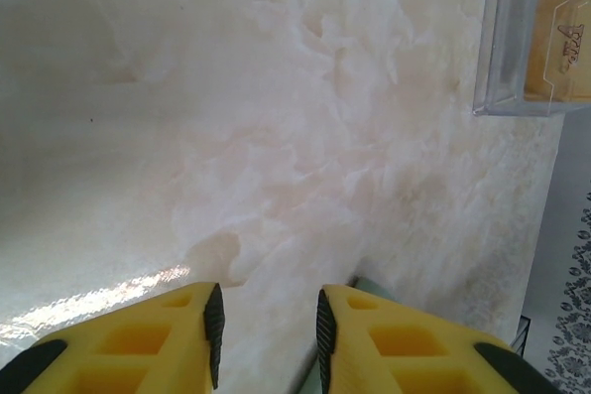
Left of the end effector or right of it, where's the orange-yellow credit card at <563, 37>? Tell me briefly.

Pretty sure it's right.

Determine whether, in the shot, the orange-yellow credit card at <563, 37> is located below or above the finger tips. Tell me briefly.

The orange-yellow credit card at <563, 37> appears above the finger tips in the shot.

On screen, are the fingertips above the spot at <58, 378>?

Yep.

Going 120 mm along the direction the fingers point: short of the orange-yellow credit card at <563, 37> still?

Yep.

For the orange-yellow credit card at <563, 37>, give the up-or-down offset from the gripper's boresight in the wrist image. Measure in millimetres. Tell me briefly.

27 mm up in the tool frame.

